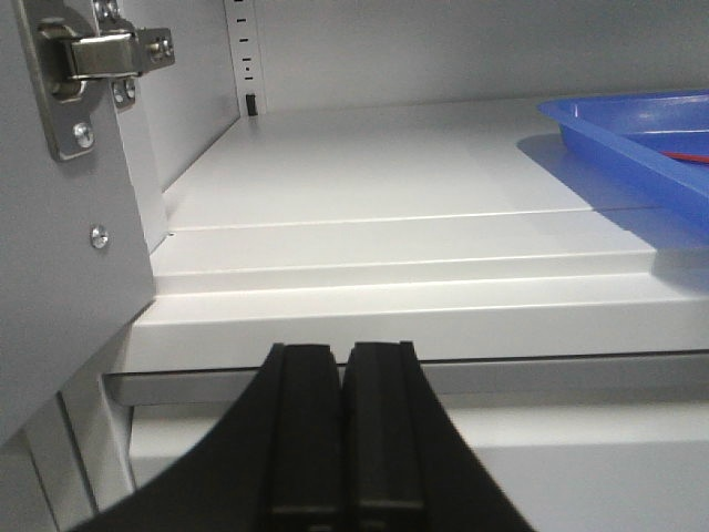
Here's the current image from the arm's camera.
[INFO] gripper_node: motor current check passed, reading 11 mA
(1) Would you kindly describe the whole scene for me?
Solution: A pale cabinet stands open, with a grey door and its metal hinge on the left. A blue plastic tray with something red in it sits on the right of the white shelf, partly out of view. The dark fingers of a gripper reach in from the bottom of the picture.
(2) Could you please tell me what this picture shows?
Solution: It shows the inside of an open, light-coloured cabinet with a blue tray on its shelf and a dark gripper in the foreground.
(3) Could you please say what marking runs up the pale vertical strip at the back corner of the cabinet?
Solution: A column of small dark slots
(4) What's the depth to the door hinge at x=94, y=57? Use cm.
Solution: 17.9
(5) Pick the nearer of point x=289, y=504 and point x=176, y=101.
Solution: point x=289, y=504
(6) Say the depth of point x=443, y=380. Use cm.
Solution: 22.3
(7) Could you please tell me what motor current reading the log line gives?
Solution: The motor current reading is 11 mA.
